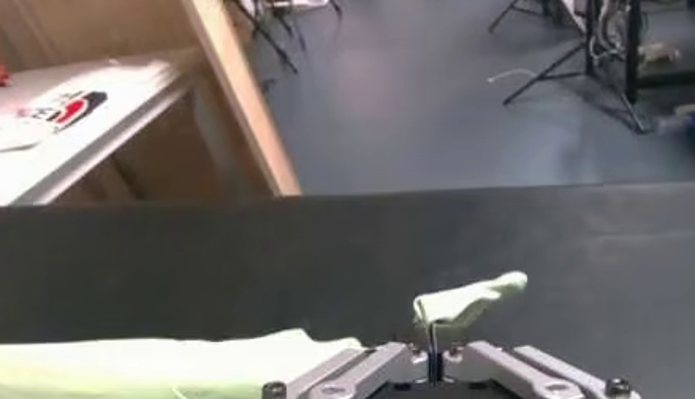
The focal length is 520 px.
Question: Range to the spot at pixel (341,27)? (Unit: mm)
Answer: 3872 mm

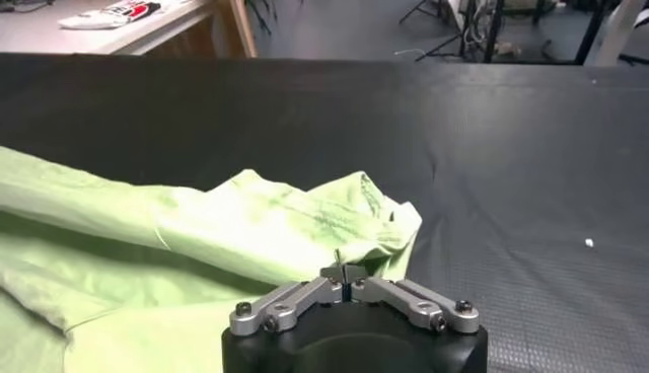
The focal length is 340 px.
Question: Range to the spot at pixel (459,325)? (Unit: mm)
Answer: 144 mm

